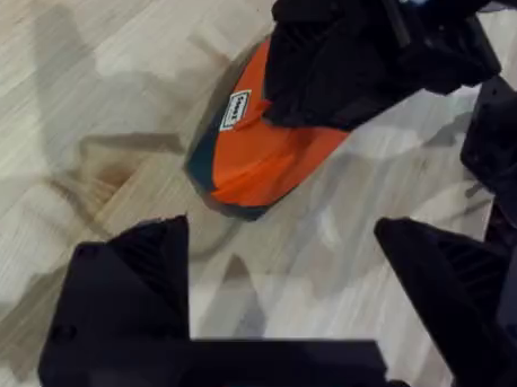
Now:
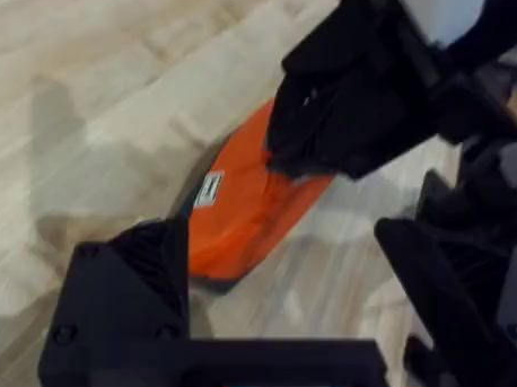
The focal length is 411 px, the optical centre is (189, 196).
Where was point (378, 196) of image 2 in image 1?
[426, 108]
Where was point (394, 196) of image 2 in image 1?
[446, 104]
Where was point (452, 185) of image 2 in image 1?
[515, 88]
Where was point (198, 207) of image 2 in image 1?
[224, 129]
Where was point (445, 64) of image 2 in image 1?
moved
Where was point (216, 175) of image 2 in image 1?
[242, 95]
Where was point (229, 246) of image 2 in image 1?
[258, 171]
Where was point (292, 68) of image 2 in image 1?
moved
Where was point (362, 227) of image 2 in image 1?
[408, 141]
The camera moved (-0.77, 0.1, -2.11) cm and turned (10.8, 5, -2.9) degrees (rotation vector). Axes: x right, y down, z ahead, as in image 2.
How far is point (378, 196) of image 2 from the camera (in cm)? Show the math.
Same point in image 1: (426, 108)
Lens distortion: small
Without the rotation = (426, 108) rotated by (-10.8, -5, 2.9) degrees = (378, 199)
Shift in y = 199 - 196 = 3 px, too small to triangulate
Estimated depth ~ 57.5 cm
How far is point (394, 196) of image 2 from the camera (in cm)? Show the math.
Same point in image 1: (446, 104)
Lens distortion: small
Without the rotation = (446, 104) rotated by (-10.8, -5, 2.9) degrees = (396, 197)
Shift in x = 396 - 394 = 2 px, too small to triangulate
Estimated depth ~ 59.7 cm
